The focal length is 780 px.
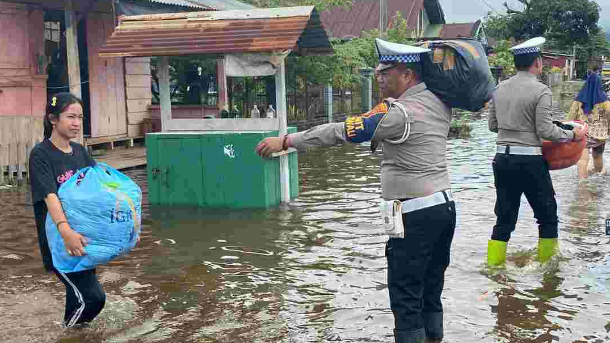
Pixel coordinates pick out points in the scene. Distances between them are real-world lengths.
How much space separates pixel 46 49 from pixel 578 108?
374 inches

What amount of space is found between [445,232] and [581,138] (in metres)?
2.27

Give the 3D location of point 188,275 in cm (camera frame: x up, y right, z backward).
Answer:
(-91, -102, -687)

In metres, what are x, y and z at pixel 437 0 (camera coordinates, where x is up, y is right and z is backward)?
(9.45, 7.31, -42.95)

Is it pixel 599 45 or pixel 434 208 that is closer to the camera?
pixel 434 208

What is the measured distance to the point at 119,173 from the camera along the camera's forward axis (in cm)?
496

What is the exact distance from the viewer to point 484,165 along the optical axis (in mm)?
13751

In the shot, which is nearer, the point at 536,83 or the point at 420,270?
the point at 420,270

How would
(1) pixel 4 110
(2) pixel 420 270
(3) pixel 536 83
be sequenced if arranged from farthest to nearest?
1. (1) pixel 4 110
2. (3) pixel 536 83
3. (2) pixel 420 270

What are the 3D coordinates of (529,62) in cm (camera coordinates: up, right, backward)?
(89, 183, -632)

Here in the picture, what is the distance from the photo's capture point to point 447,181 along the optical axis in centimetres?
461

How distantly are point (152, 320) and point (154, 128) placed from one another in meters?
11.0

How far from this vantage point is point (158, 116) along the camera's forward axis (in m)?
16.6

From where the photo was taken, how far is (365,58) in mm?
22445

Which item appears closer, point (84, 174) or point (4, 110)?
point (84, 174)

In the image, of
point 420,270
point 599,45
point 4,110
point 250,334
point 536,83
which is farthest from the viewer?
point 599,45

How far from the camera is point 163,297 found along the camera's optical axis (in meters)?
6.24

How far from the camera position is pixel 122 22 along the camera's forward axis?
10253mm

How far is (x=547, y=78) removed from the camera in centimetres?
4612

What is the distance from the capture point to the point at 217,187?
9869 mm

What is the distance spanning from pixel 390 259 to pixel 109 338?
6.60ft

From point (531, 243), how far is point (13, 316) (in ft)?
16.0

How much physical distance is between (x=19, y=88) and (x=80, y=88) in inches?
51.9
